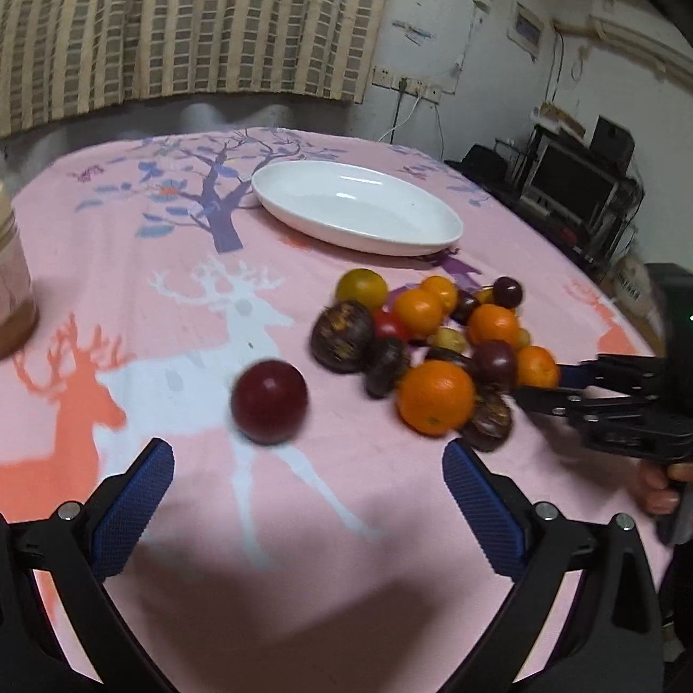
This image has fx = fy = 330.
(1) The white plate seen at [354, 208] is how far from the camera?
Solution: 385 mm
(2) The dark wrinkled fruit seen at [342, 335] is how far from the camera?
Solution: 195 mm
(3) width of the dark wrinkled fruit seen at [342, 335]?
Solution: 36 mm
